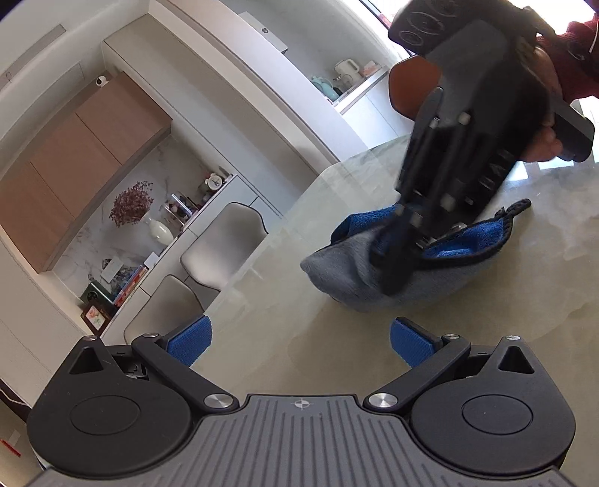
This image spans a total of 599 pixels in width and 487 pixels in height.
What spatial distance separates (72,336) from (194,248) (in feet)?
2.96

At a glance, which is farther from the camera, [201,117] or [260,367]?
[201,117]

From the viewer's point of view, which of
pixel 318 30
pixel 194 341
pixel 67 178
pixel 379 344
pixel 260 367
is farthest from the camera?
pixel 318 30

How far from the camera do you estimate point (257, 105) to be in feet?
5.14

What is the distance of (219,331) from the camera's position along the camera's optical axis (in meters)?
0.59

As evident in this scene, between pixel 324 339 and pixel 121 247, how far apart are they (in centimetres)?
173.7

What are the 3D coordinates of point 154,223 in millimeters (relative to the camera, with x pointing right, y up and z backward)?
(-876, 176, -1506)

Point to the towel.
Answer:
(337, 273)

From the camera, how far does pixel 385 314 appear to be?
0.918ft

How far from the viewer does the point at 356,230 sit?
32.7cm

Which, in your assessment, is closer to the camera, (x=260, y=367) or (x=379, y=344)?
(x=379, y=344)

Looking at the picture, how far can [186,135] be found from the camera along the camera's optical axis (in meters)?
1.56

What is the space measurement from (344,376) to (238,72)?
1685 mm

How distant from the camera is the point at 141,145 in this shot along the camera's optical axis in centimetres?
139.5

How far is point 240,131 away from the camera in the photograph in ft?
5.15

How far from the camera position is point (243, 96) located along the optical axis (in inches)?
61.16

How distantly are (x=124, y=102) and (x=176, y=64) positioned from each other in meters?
0.40

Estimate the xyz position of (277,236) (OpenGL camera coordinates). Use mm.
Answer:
(-64, 45, -775)
